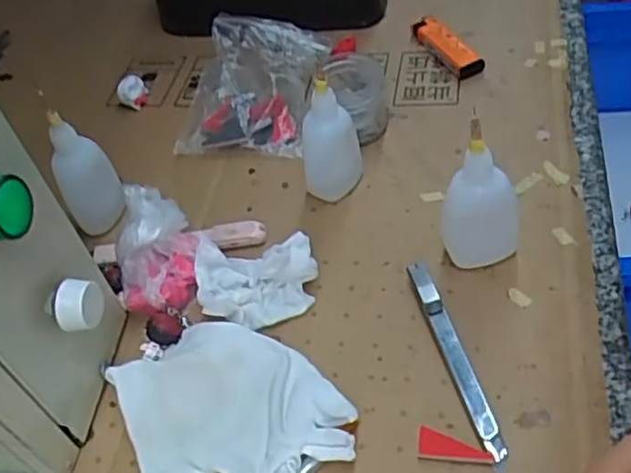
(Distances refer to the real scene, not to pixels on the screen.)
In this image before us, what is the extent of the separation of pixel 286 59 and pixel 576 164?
252 mm

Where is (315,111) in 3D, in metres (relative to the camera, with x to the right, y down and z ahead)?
(0.000, -0.080, 0.444)

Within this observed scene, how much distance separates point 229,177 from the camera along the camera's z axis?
0.528m

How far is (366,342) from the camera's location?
0.400m

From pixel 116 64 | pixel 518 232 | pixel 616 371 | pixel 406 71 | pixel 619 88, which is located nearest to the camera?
pixel 616 371

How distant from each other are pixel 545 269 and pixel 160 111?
34.9 cm

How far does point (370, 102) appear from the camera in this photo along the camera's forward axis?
0.497 meters

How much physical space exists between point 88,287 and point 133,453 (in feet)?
0.304

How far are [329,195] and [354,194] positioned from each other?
0.017 m

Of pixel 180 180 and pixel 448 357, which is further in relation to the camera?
pixel 180 180

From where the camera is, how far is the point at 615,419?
1.160 ft

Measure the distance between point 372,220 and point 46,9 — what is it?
49.3 cm

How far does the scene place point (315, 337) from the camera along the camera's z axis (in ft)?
1.336

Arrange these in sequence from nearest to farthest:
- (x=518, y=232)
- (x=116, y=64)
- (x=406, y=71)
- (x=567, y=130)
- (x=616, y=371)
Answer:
1. (x=616, y=371)
2. (x=518, y=232)
3. (x=567, y=130)
4. (x=406, y=71)
5. (x=116, y=64)

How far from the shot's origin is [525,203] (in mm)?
447

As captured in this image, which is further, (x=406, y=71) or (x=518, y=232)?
(x=406, y=71)

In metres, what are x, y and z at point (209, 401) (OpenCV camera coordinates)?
(-0.056, 0.088, 0.375)

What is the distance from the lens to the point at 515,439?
34.3cm

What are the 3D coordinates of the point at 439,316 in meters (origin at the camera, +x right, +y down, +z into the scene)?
(0.069, 0.045, 0.388)

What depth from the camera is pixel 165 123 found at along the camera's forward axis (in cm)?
57.1

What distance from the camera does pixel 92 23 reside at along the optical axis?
71.9cm

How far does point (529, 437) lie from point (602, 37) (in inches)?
23.42

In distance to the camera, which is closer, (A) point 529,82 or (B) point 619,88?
(A) point 529,82
